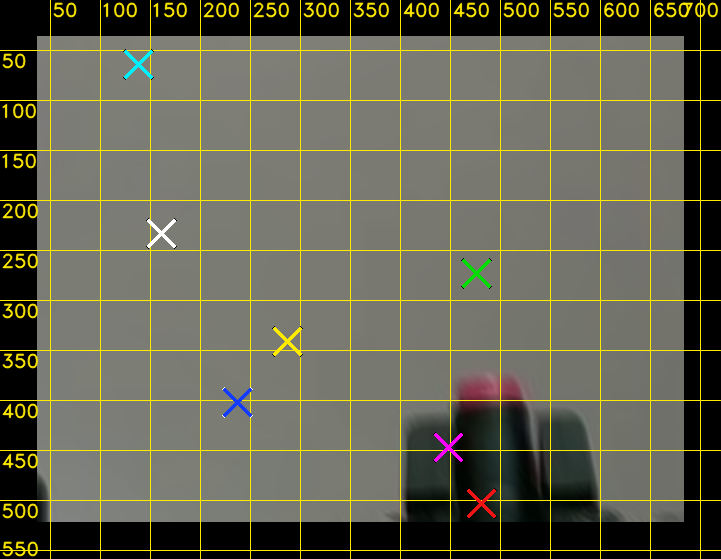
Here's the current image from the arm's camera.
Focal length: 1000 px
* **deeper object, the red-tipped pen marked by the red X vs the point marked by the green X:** point marked by the green X
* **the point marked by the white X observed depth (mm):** 485
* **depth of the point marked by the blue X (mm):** 470
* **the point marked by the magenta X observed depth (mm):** 157
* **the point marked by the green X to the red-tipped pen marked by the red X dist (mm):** 236
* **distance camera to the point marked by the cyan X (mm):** 478
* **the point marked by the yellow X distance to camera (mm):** 445
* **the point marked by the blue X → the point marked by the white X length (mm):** 88
